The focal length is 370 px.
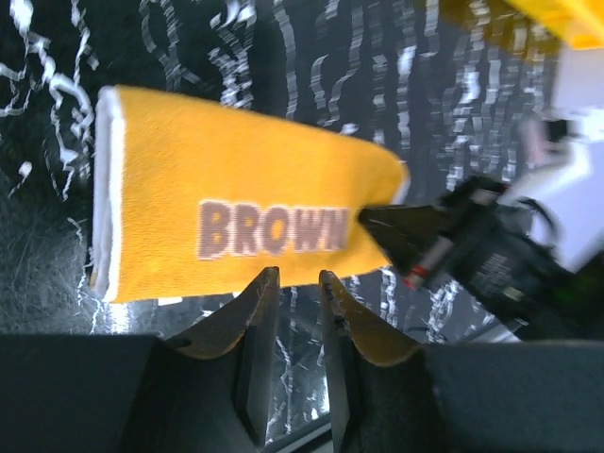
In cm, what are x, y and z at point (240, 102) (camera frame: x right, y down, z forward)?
(-4.5, -9.0, 25.9)

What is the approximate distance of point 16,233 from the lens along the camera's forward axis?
195 mm

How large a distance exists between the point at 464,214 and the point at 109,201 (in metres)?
0.227

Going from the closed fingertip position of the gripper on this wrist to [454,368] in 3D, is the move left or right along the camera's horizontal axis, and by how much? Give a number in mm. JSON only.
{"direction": "right", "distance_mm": 16}

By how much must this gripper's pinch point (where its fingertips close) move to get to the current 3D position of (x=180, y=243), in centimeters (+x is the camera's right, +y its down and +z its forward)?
(-7.3, -1.1, 7.6)

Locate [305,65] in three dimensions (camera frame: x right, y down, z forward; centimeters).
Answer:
(0.1, -12.8, 28.5)

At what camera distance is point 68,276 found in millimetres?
214

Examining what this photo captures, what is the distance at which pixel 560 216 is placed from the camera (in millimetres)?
645

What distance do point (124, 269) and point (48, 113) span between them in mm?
92

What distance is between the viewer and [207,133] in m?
0.226

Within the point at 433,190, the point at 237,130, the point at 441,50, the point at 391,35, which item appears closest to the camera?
the point at 237,130

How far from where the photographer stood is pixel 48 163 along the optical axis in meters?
0.197

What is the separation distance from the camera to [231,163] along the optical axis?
0.794 ft

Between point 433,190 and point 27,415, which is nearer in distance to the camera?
point 27,415

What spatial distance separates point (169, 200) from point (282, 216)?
0.294 ft

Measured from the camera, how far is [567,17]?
1.580ft

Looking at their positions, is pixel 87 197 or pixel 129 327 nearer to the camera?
pixel 87 197

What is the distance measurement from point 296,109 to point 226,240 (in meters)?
0.119

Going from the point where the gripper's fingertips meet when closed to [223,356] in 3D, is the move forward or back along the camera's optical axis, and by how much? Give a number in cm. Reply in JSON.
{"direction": "back", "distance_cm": 8.8}

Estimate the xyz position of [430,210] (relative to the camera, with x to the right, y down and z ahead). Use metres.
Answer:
(0.101, -0.015, 0.290)

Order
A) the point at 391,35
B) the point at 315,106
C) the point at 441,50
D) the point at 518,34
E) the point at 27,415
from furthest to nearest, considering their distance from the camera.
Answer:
the point at 518,34 → the point at 441,50 → the point at 391,35 → the point at 315,106 → the point at 27,415

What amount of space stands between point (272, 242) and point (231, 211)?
4.3 centimetres

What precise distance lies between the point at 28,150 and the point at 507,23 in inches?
20.63

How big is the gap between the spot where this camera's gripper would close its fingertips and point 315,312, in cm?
20.8

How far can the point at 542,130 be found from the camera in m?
0.239

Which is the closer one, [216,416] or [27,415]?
[27,415]

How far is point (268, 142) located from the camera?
0.260 meters
